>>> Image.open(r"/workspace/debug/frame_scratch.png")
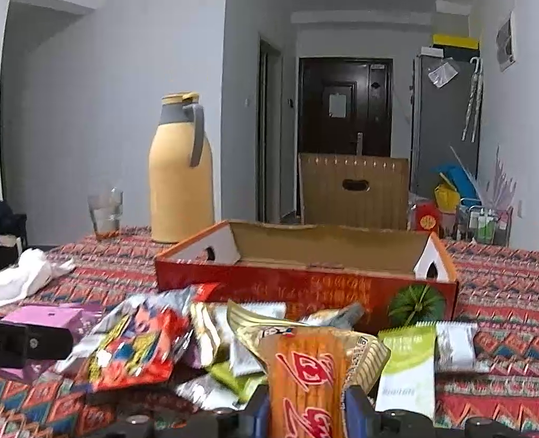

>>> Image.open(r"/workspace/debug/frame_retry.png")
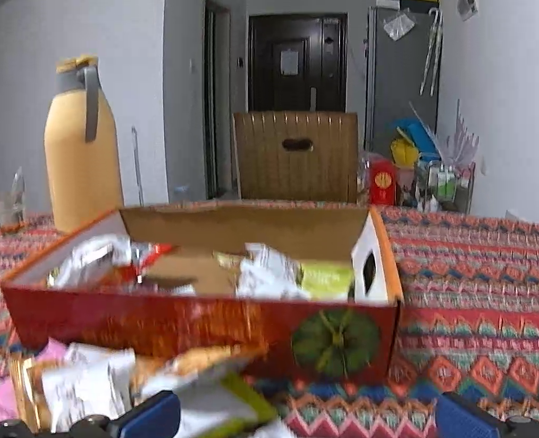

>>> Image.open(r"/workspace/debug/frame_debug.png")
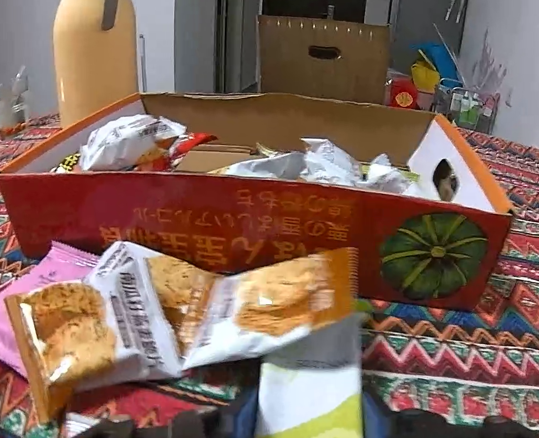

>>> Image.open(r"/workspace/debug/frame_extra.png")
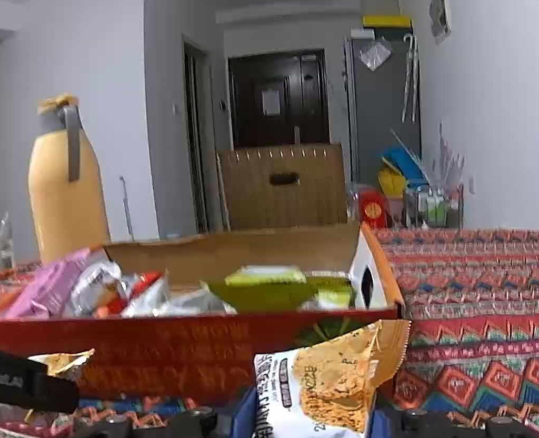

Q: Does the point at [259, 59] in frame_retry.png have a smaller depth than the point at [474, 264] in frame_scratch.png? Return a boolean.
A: false
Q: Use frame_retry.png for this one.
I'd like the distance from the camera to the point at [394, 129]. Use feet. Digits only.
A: 9.6
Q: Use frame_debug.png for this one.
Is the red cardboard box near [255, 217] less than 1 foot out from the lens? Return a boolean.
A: true
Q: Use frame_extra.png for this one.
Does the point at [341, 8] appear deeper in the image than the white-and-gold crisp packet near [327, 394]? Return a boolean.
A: true
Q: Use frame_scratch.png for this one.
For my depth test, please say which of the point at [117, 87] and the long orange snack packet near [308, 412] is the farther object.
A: point at [117, 87]
